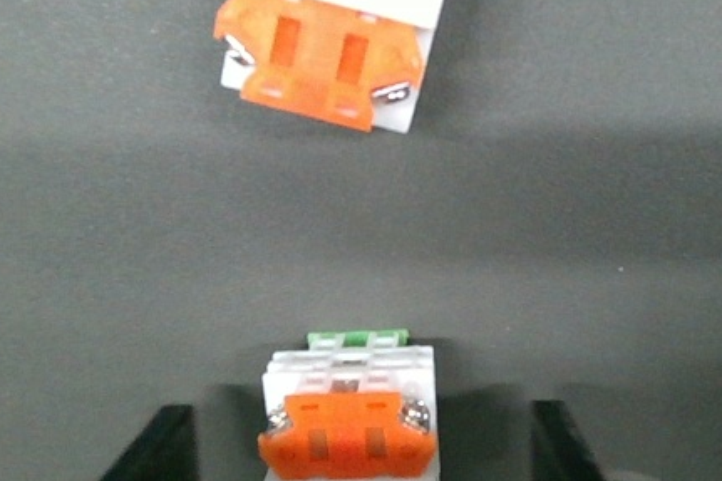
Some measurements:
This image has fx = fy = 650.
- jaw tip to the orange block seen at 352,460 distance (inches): 1.2
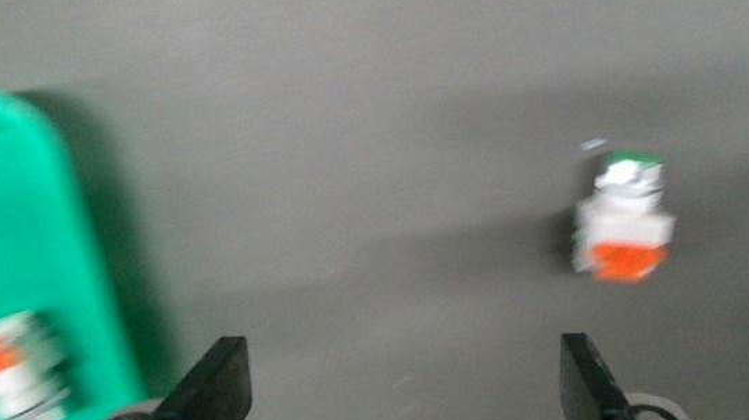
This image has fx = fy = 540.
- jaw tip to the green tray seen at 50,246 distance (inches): 9.8
